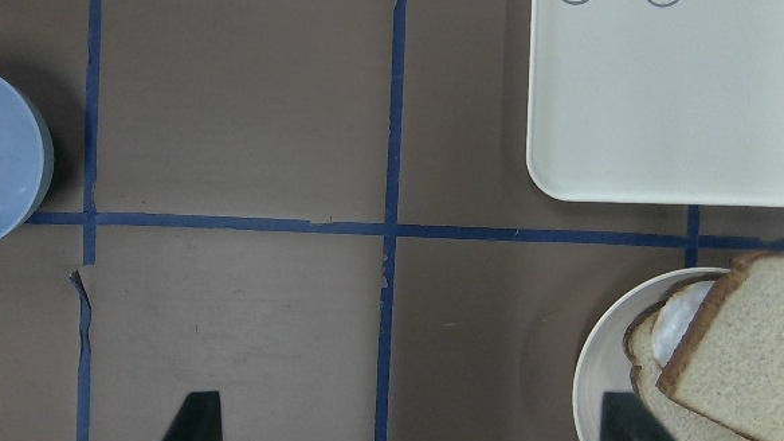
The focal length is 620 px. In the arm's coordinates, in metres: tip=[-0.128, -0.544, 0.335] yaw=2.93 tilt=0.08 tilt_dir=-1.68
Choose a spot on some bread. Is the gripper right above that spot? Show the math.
Bread: pixel (722, 373)
Spot straight below the gripper: (377, 245)
Gap right in the image ≈ 0.252 m
Gap up in the image ≈ -0.091 m
Image right, in the arm's axes = (cos(yaw), sin(yaw)) = (cos(2.93), sin(2.93)) = (-0.978, 0.210)
Image up, in the arm's axes = (-sin(yaw), cos(yaw)) = (-0.210, -0.978)
Move = gap right × image right + gap up × image up = 0.252 × (-0.978, 0.210) + (-0.091) × (-0.210, -0.978) = (-0.227, 0.142) m
Goal = tip + move = (-0.128, -0.544) + (-0.227, 0.142) = (-0.355, -0.402) m
Distance to move = √((-0.227)² + 0.142²) = 0.268 m
Lined up (within 0.02 m)? 0.268 ≥ 0.02, so no
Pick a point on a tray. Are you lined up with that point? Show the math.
Tray: pixel (657, 97)
Spot straight below the gripper: (377, 245)
Gap right in the image ≈ 0.223 m
Gap up in the image ≈ 0.115 m
Image right, in the arm's axes = (cos(yaw), sin(yaw)) = (cos(2.93), sin(2.93)) = (-0.978, 0.210)
Image up, in the arm's axes = (-sin(yaw), cos(yaw)) = (-0.210, -0.978)
Move = gap right × image right + gap up × image up = 0.223 × (-0.978, 0.210) + 0.115 × (-0.210, -0.978) = (-0.242, -0.066) m
Goal = tip + move = (-0.128, -0.544) + (-0.242, -0.066) = (-0.370, -0.610) m
Distance to move = √((-0.242)² + (-0.066)²) = 0.251 m
Lined up (within 0.02 m)? 0.251 ≥ 0.02, so no
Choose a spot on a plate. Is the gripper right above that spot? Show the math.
Plate: pixel (603, 366)
Spot straight below the gripper: (377, 245)
Gap right in the image ≈ 0.178 m
Gap up in the image ≈ -0.098 m
Image right, in the arm's axes = (cos(yaw), sin(yaw)) = (cos(2.93), sin(2.93)) = (-0.978, 0.210)
Image up, in the arm's axes = (-sin(yaw), cos(yaw)) = (-0.210, -0.978)
Move = gap right × image right + gap up × image up = 0.178 × (-0.978, 0.210) + (-0.098) × (-0.210, -0.978) = (-0.154, 0.133) m
Goal = tip + move = (-0.128, -0.544) + (-0.154, 0.133) = (-0.282, -0.411) m
Distance to move = √((-0.154)² + 0.133²) = 0.203 m
Lined up (within 0.02 m)? 0.203 ≥ 0.02, so no
